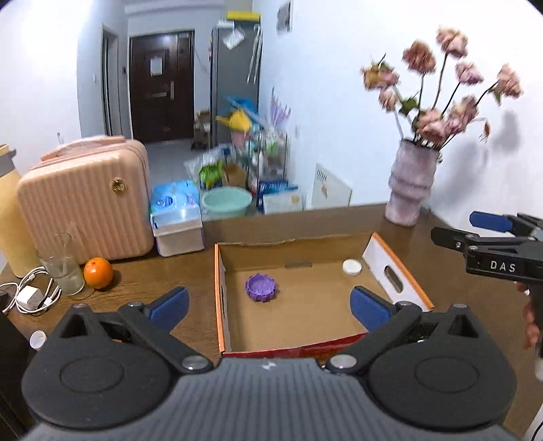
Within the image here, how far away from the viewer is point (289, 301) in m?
0.433

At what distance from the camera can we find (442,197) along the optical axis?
2.402 feet

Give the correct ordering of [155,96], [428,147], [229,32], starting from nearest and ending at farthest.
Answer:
[428,147] < [229,32] < [155,96]

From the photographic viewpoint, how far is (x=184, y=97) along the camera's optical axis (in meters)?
3.925

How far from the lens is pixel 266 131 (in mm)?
2077

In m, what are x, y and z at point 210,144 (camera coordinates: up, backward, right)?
(1.058, -3.088, -0.775)

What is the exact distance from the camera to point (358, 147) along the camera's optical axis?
3.903 feet

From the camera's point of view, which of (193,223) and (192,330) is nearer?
(192,330)

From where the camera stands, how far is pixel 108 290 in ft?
1.360

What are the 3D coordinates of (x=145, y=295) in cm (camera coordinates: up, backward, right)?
(-12.8, -42.0, -23.3)

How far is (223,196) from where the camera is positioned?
7.079 ft

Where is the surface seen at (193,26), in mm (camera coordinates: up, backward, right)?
(3463, -3225, -1343)

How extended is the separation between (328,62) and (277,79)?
965 millimetres

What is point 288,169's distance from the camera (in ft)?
6.927

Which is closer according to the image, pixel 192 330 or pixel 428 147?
pixel 192 330

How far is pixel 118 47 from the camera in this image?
266.7 centimetres

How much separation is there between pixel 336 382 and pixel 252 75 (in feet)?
10.192

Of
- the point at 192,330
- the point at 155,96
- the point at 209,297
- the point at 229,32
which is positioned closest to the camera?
the point at 192,330

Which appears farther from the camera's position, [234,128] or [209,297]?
[234,128]

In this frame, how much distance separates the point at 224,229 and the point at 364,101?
3.155 feet

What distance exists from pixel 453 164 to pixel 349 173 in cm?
68.2

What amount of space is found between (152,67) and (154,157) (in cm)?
169.9

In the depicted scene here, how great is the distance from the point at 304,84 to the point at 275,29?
94.4 centimetres
